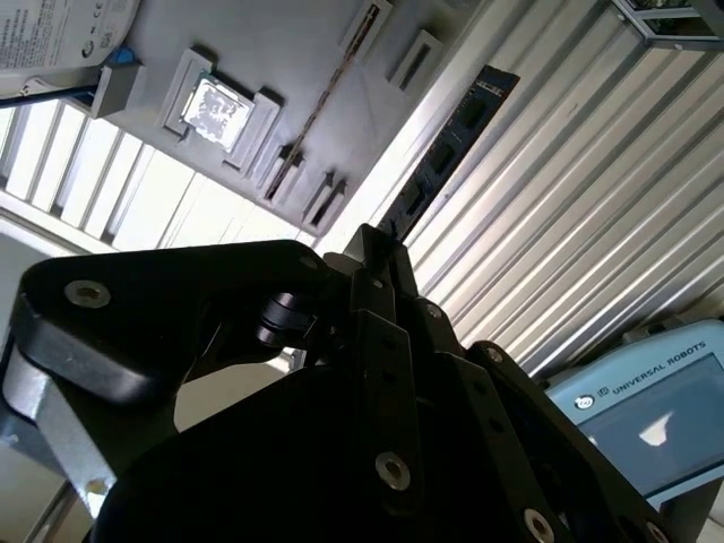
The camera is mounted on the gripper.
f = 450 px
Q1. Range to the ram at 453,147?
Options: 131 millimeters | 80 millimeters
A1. 131 millimeters

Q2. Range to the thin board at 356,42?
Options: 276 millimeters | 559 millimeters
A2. 276 millimeters

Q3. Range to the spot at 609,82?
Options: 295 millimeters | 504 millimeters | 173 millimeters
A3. 295 millimeters

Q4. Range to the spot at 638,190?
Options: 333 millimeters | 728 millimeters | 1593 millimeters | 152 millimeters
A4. 333 millimeters

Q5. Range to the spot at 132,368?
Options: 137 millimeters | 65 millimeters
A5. 65 millimeters

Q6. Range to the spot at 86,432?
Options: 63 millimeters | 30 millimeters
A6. 63 millimeters

